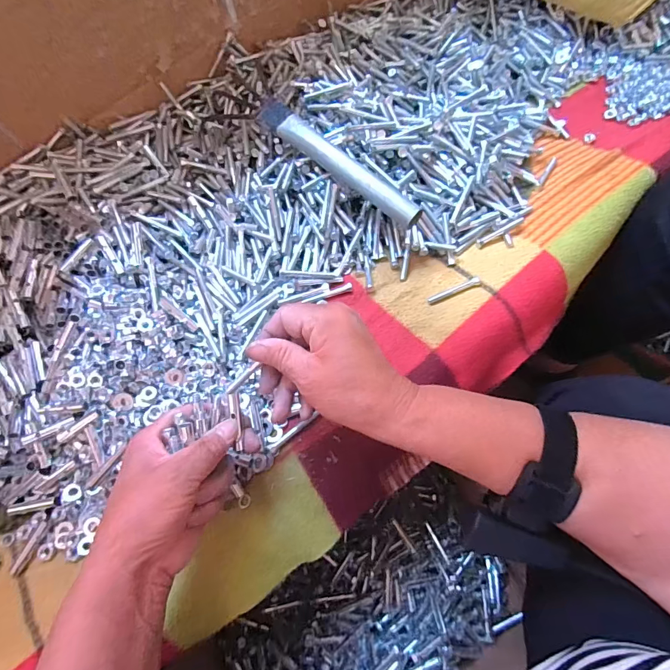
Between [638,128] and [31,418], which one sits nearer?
[31,418]

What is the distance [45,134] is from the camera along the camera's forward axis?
0.458 metres

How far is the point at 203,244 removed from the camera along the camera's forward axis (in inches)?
17.79

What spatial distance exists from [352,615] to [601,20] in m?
0.869

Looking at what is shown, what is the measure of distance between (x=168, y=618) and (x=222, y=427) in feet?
0.545

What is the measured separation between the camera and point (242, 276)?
43.5 cm

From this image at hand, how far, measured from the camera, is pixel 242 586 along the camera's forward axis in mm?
345

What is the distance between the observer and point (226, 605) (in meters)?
0.341

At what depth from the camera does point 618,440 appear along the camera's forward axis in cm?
25.5

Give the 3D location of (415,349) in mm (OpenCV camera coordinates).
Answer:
(81, 15, 404)

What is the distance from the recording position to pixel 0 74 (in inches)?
15.80

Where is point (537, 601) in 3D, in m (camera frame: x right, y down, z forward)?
(0.173, 0.228, 0.347)

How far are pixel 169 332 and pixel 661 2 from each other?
0.836 metres

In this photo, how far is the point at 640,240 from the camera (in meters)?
0.488

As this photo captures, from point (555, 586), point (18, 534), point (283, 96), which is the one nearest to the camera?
point (555, 586)

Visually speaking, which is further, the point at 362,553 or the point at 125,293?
the point at 362,553

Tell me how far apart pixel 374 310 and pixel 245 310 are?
5.32 inches

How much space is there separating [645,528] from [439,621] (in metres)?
0.312

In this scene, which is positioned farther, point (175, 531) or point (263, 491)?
point (263, 491)

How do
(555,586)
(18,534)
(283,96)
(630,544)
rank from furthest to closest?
1. (283,96)
2. (18,534)
3. (555,586)
4. (630,544)

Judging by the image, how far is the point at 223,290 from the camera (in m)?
0.431

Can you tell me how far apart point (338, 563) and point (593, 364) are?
1.939 feet

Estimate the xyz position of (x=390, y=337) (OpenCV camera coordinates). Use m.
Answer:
(0.057, 0.002, 0.415)
